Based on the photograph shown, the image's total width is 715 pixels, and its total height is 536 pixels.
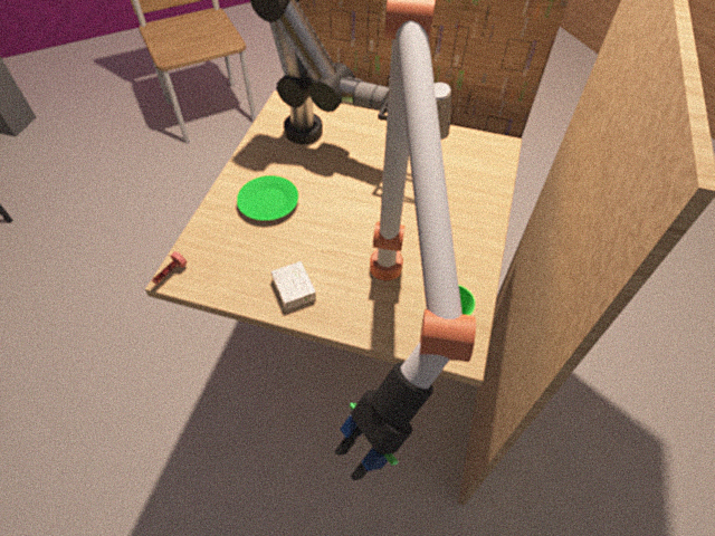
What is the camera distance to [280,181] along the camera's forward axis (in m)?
1.32

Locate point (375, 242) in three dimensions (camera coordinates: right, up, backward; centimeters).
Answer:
(3.8, 5.2, -106.9)

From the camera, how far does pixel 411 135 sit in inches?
26.35

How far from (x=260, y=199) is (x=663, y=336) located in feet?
5.75

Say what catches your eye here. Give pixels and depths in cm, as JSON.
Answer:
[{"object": "box", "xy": [293, 285], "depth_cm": 111.3}, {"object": "bolt", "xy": [173, 264], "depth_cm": 114.9}, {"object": "plate", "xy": [267, 197], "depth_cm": 130.2}]

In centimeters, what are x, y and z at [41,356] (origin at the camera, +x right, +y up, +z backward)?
(-123.3, -34.7, -202.0)

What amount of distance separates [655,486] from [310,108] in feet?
5.51

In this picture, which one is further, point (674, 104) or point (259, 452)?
point (259, 452)

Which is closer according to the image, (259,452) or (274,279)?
(274,279)

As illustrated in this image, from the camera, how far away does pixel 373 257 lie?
1154 millimetres

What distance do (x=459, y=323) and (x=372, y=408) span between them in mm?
163

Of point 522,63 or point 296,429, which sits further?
point 296,429

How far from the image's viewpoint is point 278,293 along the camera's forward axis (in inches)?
44.52

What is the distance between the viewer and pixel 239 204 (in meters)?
1.27

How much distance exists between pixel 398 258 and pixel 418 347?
52.1cm

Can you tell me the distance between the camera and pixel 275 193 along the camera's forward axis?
130.9cm

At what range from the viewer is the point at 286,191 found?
1.31 m

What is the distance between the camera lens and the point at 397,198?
3.167ft
